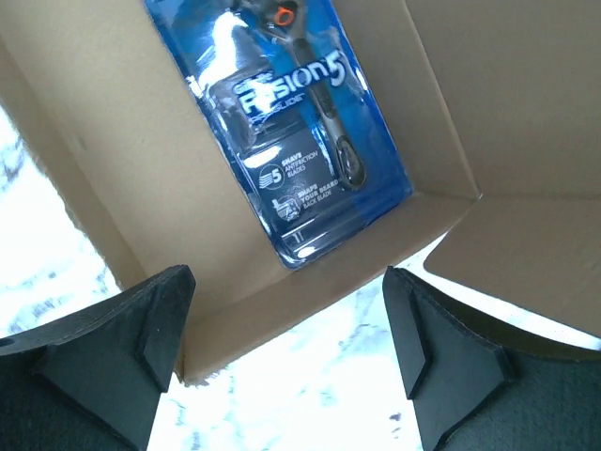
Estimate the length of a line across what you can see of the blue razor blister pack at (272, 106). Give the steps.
Actual size ≈ 10.2 cm
Edges: (216, 137), (357, 62)
Apparent size = sqrt((357 - 216)^2 + (137 - 62)^2) = 160 px
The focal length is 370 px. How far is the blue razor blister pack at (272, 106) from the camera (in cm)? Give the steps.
Depth = focal length * actual size / apparent size = 370 * 10.2 / 160 = 23.6 cm
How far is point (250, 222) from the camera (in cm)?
23.4
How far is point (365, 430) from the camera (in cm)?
25.2
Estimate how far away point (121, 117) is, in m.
0.217
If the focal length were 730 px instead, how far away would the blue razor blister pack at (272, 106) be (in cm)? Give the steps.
Depth = focal length * actual size / apparent size = 730 * 10.2 / 160 = 46.5 cm
